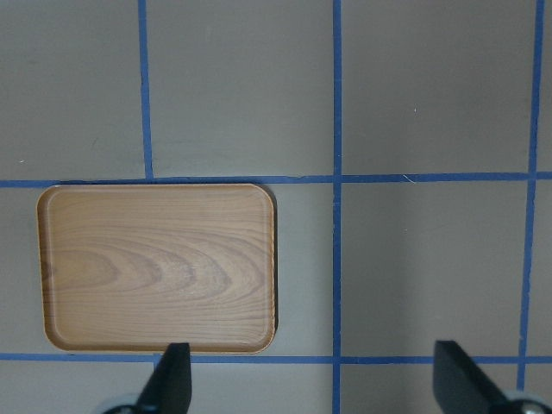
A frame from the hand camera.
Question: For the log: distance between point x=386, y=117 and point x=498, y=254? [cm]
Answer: About 22.6 cm

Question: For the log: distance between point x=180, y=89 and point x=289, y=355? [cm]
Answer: About 37.7 cm

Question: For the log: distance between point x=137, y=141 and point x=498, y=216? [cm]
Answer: About 47.1 cm

